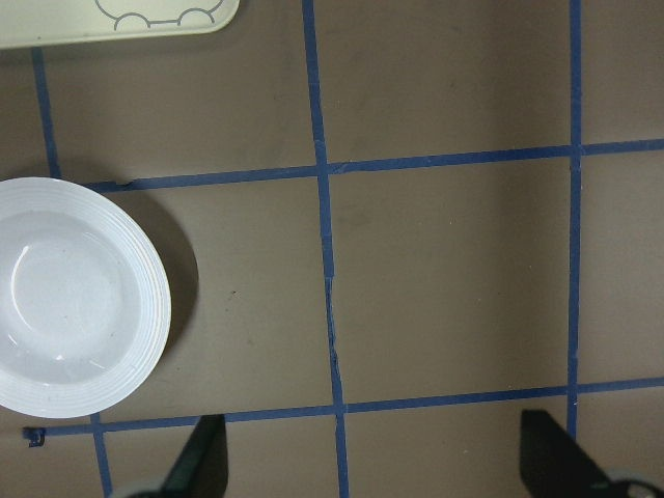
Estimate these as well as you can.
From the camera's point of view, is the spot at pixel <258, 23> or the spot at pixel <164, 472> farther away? The spot at pixel <164, 472> sits farther back.
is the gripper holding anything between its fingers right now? No, there's nothing between the fingers.
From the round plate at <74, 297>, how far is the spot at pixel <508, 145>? 43.6 cm
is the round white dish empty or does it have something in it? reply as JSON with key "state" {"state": "empty"}
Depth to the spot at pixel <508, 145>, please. Roughly 44.9 cm from the viewpoint.
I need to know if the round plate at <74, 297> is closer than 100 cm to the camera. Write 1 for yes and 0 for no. 1
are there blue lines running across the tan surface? Yes, blue lines form a grid on it.
